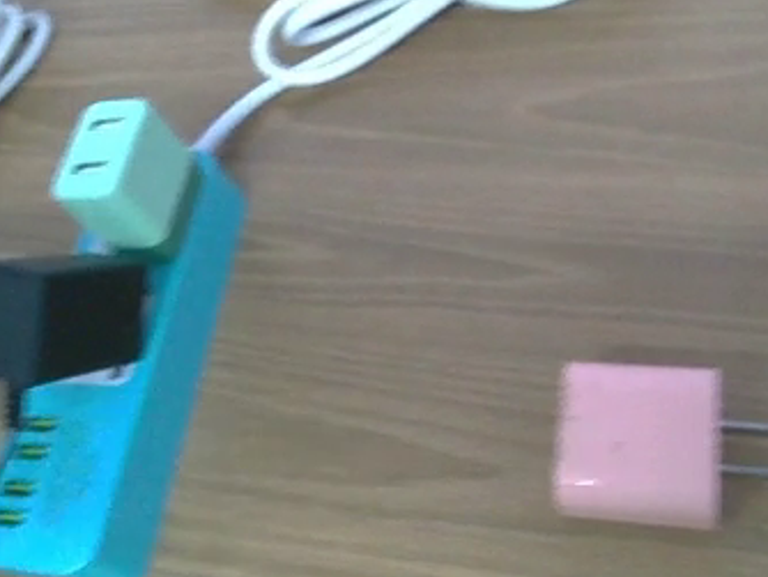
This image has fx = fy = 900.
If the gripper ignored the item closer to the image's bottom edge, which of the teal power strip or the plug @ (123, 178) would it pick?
the plug

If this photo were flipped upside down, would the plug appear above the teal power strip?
no

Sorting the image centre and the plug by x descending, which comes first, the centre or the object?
the centre

